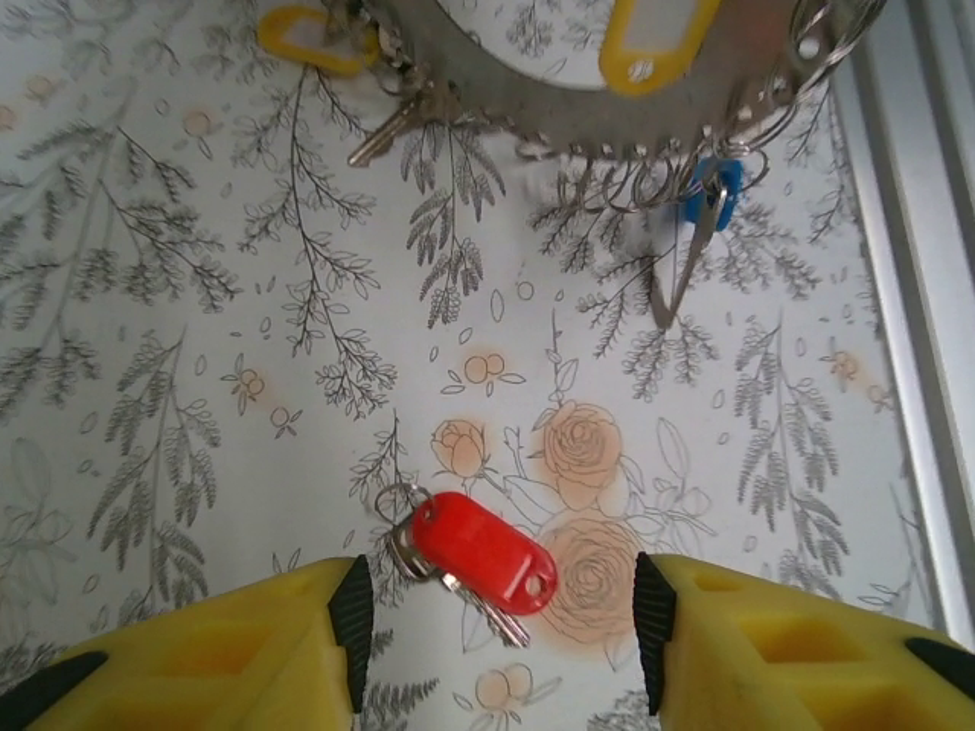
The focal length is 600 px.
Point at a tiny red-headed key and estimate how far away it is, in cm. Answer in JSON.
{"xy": [459, 533], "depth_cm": 17.8}
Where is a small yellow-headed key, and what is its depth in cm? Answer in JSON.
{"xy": [655, 37], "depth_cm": 13.1}
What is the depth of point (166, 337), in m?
0.190
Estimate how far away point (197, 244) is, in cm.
19.7
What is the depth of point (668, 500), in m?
0.192
